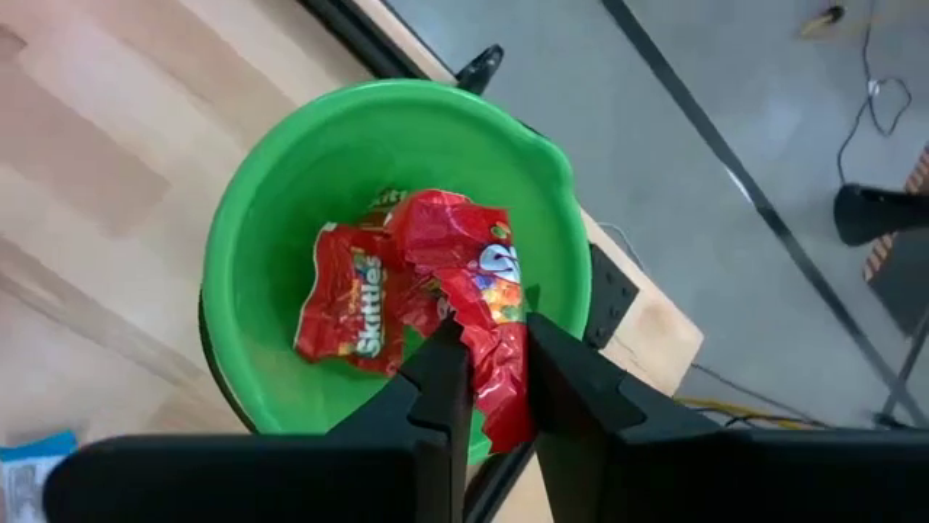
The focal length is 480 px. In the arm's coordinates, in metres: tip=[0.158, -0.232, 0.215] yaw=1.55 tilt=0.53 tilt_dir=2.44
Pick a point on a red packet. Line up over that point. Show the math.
Red packet: at (350, 329)
Going straight down, the gripper lands at: (377, 302)
Offset right in the image ≈ -0.015 m
Offset up in the image ≈ -0.014 m
Image right, in the arm's axes = (cos(yaw), sin(yaw)) = (cos(1.55), sin(1.55)) = (0.021, 1.000)
Image up, in the arm's axes = (-sin(yaw), cos(yaw)) = (-1.000, 0.021)
Move = offset right · image right + offset up · image up = -0.015 · (0.021, 1.000) + (-0.014) · (-1.000, 0.021) = (0.014, -0.015) m
Target = tip + move = (0.158, -0.232) + (0.014, -0.015) = (0.172, -0.247) m
Length of the move = √(0.014² + (-0.015)²) = 0.021 m
Lined up before moving (within 0.02 m)? 0.021 ≥ 0.02, so no
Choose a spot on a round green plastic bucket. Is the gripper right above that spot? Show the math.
Round green plastic bucket: at (408, 135)
Going straight down, the gripper lands at: (377, 302)
Offset right in the image ≈ 0.007 m
Offset up in the image ≈ 0.083 m
Image right, in the arm's axes = (cos(yaw), sin(yaw)) = (cos(1.55), sin(1.55)) = (0.021, 1.000)
Image up, in the arm's axes = (-sin(yaw), cos(yaw)) = (-1.000, 0.021)
Move = offset right · image right + offset up · image up = 0.007 · (0.021, 1.000) + 0.083 · (-1.000, 0.021) = (-0.083, 0.009) m
Target = tip + move = (0.158, -0.232) + (-0.083, 0.009) = (0.075, -0.223) m
Length of the move = √((-0.083)² + 0.009²) = 0.083 m
Lined up (within 0.02 m)? 0.083 ≥ 0.02, so no
